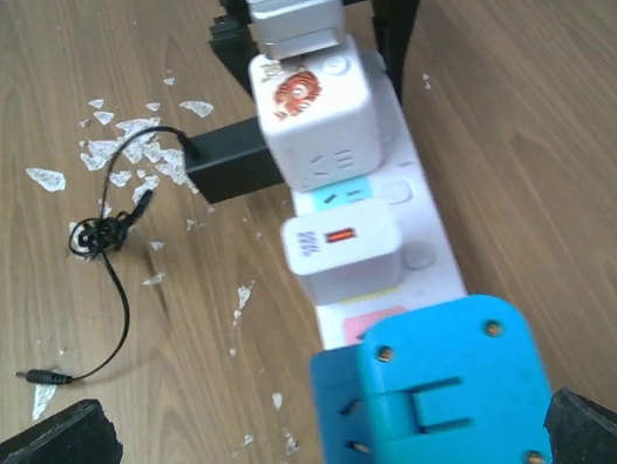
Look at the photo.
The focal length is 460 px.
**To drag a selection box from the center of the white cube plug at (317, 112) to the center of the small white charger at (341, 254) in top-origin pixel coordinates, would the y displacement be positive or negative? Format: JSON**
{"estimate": "positive"}

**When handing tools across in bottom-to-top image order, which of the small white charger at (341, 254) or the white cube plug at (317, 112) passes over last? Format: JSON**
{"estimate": "the white cube plug"}

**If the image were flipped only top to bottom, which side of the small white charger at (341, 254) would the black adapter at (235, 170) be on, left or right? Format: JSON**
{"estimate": "left"}

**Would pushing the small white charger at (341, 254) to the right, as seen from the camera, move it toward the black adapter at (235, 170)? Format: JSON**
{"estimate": "no"}

